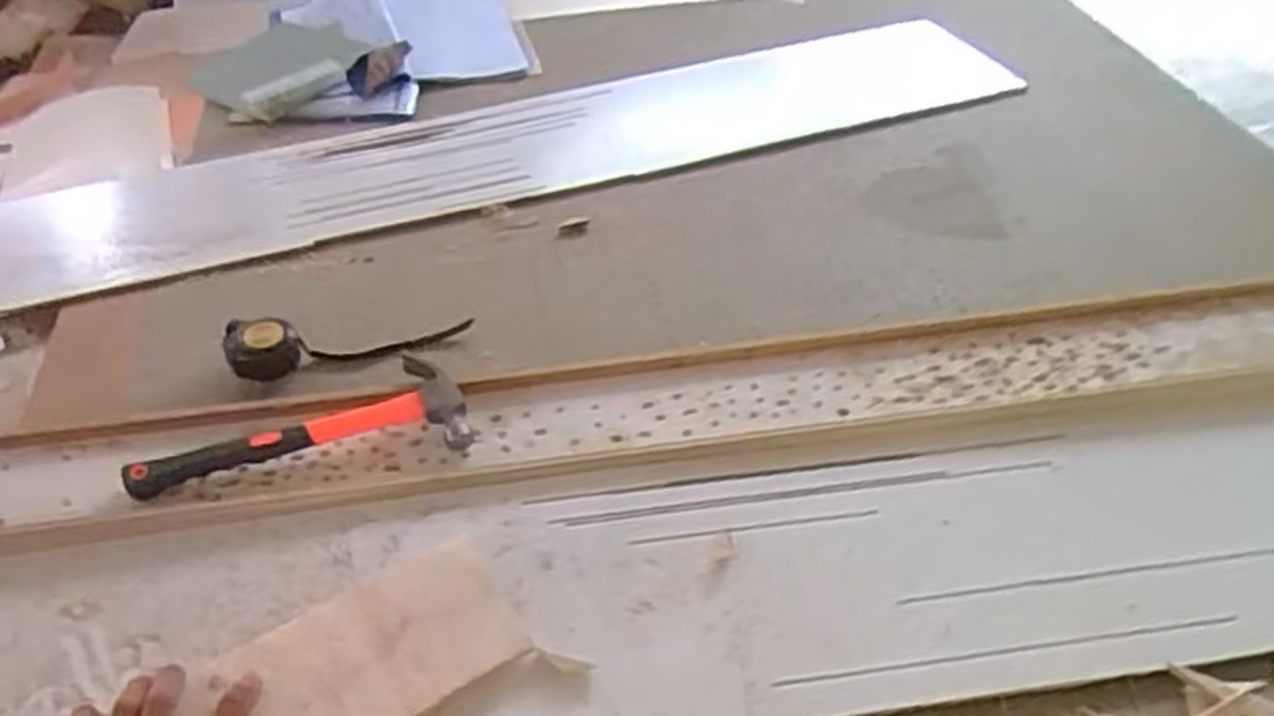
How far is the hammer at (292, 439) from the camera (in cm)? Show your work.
Edge pixels: (121, 468), (467, 416)
True span parallel to the image plane ≈ 28.6 cm
Apparent span = √((467 - 121)² + (468 - 416)²) = 350 px
Focal length ≈ 1000 px
Distance = focal length · true span / apparent span = 1000 · 28.6 / 350 = 81.7 cm
